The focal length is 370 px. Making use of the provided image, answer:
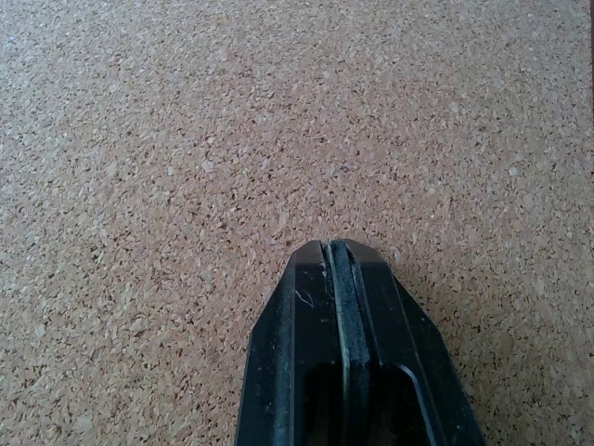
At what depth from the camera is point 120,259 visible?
0.11 meters

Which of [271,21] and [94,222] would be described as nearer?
[94,222]

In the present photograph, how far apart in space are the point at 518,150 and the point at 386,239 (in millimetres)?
56

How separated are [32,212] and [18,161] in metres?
0.02

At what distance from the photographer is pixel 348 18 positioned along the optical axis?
5.95 inches

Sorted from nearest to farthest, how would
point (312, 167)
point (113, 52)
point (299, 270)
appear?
point (299, 270), point (312, 167), point (113, 52)

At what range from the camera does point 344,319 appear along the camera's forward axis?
66 millimetres

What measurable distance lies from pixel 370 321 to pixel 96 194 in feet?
0.33

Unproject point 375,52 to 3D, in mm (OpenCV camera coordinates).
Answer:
(31, -68, 142)

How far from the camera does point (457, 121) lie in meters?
0.13

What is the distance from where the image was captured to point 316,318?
0.07 metres

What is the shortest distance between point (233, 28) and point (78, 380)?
0.458ft

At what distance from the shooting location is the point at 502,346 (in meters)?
0.10

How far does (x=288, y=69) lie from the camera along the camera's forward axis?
0.14 m

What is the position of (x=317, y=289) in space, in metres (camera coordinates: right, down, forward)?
(0.004, 0.013, 0.073)

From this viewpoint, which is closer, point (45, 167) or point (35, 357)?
point (35, 357)

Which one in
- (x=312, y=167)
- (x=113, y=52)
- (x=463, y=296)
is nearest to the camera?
(x=463, y=296)

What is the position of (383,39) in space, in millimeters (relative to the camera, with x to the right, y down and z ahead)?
(35, -74, 145)

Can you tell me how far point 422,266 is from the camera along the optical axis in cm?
10.5

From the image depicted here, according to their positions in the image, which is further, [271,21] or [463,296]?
[271,21]

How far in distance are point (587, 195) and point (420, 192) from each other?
51 millimetres

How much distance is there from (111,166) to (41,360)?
2.49 inches

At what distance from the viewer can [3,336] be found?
0.334 feet
